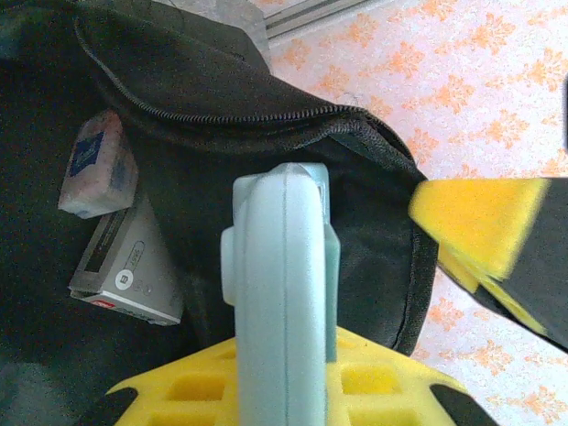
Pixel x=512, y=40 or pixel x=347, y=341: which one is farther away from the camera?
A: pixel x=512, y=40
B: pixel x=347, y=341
A

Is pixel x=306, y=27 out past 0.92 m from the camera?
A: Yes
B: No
B

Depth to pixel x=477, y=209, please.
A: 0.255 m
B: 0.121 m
B

